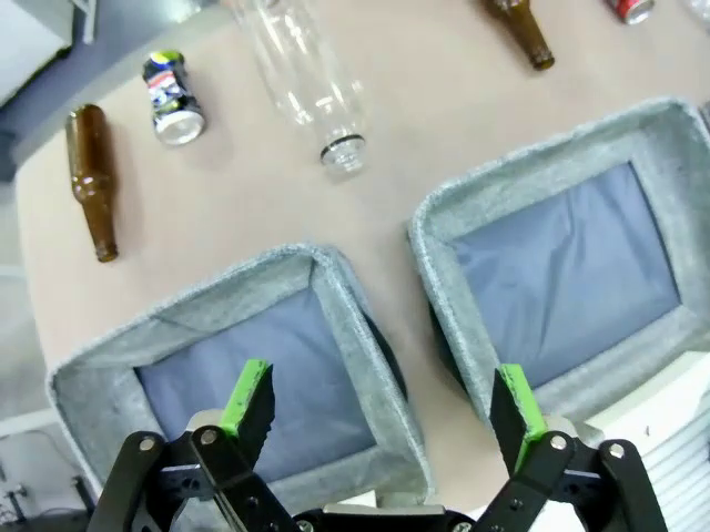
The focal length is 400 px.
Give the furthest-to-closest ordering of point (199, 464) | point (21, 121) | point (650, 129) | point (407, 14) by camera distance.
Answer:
point (21, 121)
point (407, 14)
point (650, 129)
point (199, 464)

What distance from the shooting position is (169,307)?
268 mm

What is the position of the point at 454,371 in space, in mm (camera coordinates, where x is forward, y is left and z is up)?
(343, -88, -89)

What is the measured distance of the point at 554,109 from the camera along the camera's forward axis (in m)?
0.355

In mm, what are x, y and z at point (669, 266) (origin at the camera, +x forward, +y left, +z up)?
(321, -320, 5)

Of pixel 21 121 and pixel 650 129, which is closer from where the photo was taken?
pixel 650 129

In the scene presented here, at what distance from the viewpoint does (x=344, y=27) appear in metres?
0.390

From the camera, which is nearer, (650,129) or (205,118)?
(650,129)

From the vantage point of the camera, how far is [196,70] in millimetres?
408

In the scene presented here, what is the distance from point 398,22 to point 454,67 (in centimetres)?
8.4

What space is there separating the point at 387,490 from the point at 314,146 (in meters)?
0.327

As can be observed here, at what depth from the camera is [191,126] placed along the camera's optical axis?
0.377 metres

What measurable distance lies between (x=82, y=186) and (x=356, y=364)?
1.130 ft

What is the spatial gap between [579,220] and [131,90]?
0.533 meters

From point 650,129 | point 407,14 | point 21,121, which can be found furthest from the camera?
point 21,121

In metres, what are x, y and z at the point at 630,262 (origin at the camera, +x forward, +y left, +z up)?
(0.329, -0.269, 0.009)

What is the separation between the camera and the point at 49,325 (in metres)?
0.406

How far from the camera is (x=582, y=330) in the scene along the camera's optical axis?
0.330 meters

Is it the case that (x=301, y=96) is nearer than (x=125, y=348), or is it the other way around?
(x=125, y=348)

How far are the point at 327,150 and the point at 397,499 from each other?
29.6 centimetres

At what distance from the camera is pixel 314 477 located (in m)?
0.348

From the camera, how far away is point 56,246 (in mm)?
413

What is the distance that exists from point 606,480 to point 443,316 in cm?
17.6
